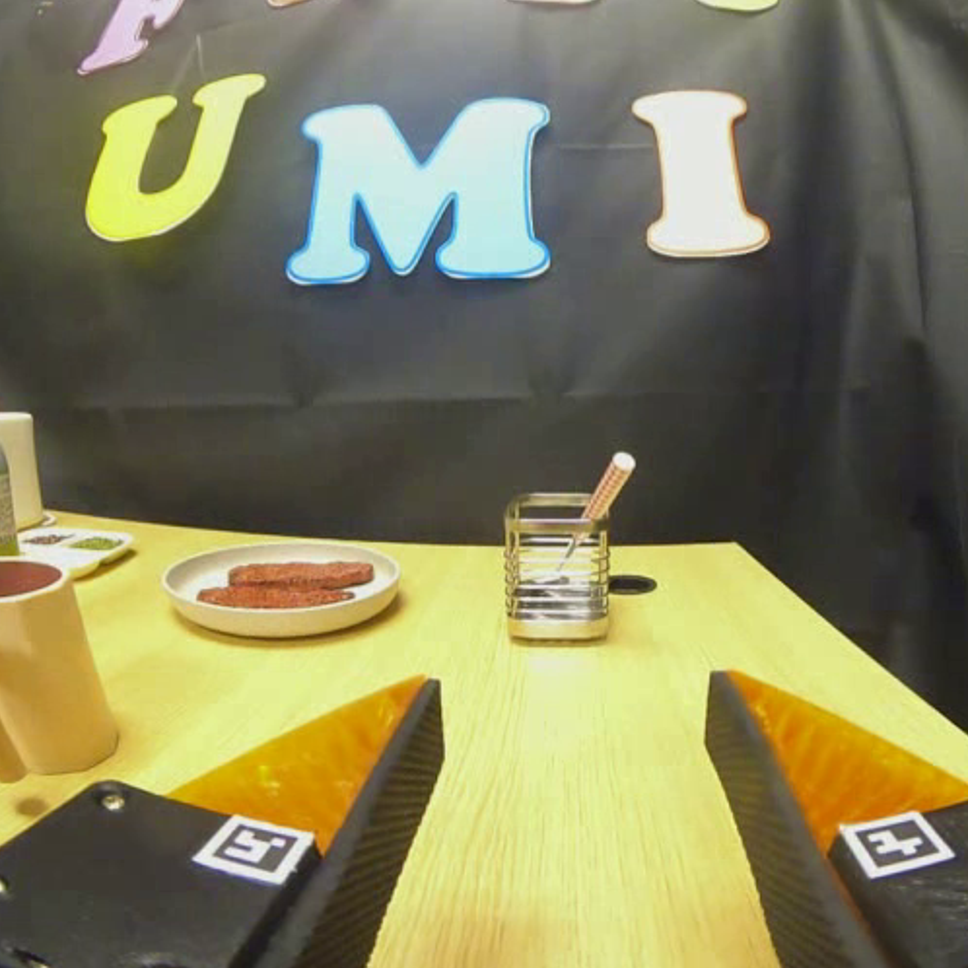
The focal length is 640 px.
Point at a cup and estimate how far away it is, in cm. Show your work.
Pixel: (554, 556)
Edges: (504, 566), (607, 566)
Size in the image = 607 − 504 = 103 px
Real size ≈ 7.1 cm
Depth = focal length × real size / size in the image = 640 × 7.1 / 103 = 44.1 cm
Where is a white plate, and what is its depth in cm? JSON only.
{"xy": [201, 570], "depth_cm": 48.5}
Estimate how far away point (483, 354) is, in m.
0.769
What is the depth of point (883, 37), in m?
0.681
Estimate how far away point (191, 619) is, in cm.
38.8
